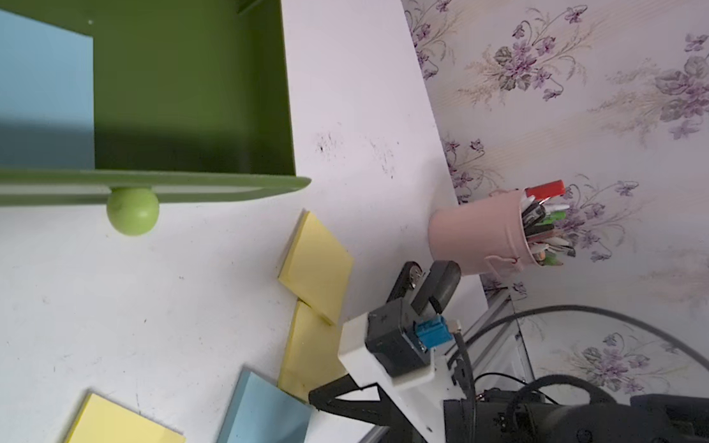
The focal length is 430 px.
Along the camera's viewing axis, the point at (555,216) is 602 mm out.
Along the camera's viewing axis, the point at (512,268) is 569 mm out.
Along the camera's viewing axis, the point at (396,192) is 570 mm out.
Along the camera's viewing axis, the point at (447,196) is 680 mm out.
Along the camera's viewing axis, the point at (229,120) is 264 mm out.
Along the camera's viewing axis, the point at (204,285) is 320 mm out.
